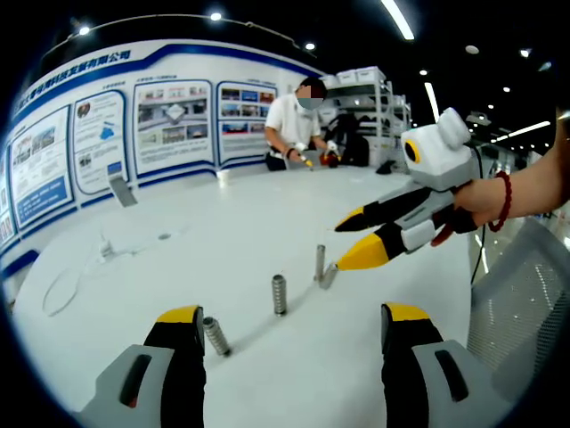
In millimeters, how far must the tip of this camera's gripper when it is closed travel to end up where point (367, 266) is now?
83

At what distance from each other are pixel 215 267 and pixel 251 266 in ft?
0.216

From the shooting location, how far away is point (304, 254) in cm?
33.9

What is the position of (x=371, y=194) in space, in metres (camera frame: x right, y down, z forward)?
(0.341, -0.098, 0.725)

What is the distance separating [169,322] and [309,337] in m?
0.155

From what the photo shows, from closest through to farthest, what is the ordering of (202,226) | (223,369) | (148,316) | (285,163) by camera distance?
1. (223,369)
2. (148,316)
3. (202,226)
4. (285,163)

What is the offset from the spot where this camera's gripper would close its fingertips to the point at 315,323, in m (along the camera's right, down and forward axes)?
(0.028, 0.065, 0.081)

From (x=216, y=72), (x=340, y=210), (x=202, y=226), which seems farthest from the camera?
(x=216, y=72)

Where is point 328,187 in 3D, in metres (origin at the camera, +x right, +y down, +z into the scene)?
(0.180, -0.142, 0.851)

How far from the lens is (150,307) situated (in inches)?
7.81

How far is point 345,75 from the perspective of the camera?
1.949m

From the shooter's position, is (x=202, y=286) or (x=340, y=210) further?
(x=340, y=210)

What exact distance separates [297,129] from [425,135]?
4.900 feet

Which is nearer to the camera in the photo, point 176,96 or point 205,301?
point 205,301

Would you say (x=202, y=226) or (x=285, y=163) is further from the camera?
(x=285, y=163)

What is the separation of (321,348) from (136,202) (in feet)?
5.235

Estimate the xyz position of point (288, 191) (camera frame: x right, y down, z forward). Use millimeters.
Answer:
(-5, -116, 801)

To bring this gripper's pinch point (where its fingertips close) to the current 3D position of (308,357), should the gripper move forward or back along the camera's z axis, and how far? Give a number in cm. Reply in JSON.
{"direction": "forward", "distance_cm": 3.8}

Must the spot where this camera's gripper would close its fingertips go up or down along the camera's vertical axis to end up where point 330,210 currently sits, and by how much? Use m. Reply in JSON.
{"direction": "up", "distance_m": 0.081}

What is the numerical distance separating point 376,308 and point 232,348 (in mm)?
180

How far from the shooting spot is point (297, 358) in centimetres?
15.3

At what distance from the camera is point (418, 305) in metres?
0.194

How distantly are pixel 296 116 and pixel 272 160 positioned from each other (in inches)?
17.33

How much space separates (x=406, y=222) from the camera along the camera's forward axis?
0.147 metres

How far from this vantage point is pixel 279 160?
1555 millimetres

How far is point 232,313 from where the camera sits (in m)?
0.210

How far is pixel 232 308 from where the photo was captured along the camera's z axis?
0.716ft
